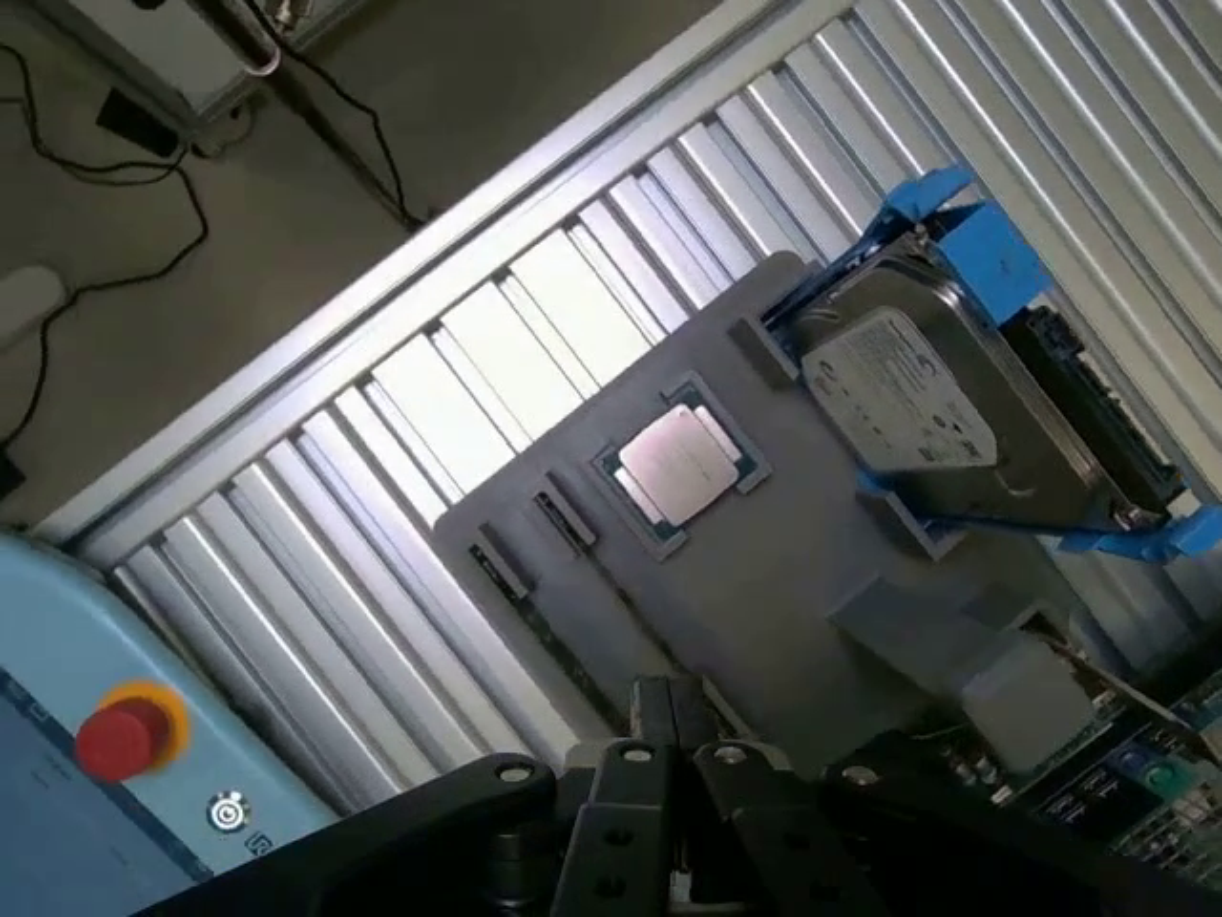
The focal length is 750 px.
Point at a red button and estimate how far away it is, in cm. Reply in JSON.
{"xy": [117, 740], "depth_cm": 28.3}
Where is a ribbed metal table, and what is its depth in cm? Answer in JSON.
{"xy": [440, 402], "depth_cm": 34.5}
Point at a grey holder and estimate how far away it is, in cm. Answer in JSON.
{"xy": [800, 553], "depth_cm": 33.8}
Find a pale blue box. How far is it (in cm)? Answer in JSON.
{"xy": [75, 650], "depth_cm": 30.0}
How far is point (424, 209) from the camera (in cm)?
116.4
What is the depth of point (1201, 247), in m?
0.350
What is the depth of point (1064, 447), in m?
0.194
